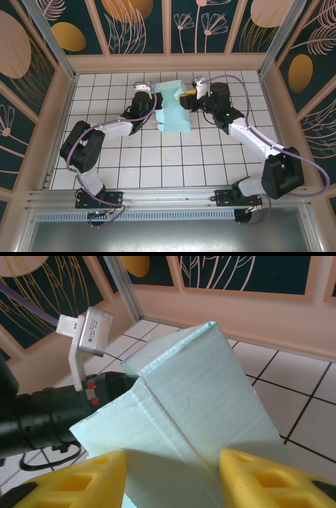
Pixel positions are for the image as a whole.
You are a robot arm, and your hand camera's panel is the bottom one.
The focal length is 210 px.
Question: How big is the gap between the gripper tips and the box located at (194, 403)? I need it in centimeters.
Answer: 2.8 cm.

